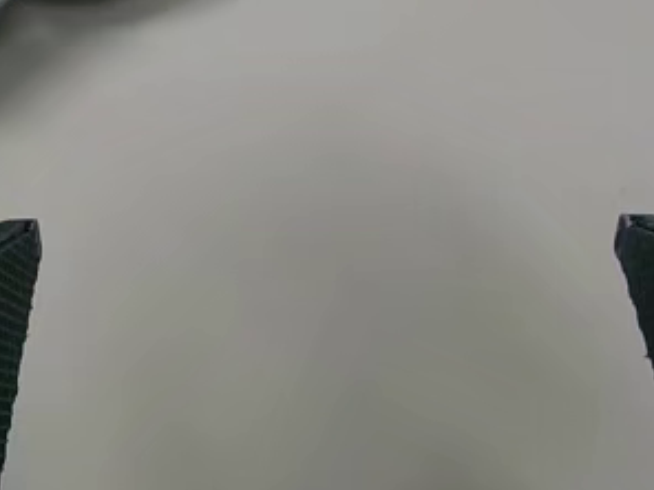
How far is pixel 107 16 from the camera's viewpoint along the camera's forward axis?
0.330 meters

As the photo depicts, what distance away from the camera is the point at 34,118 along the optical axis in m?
0.295

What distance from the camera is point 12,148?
0.935ft

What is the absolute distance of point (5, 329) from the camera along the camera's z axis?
0.292 feet

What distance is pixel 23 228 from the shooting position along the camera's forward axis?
0.322 feet
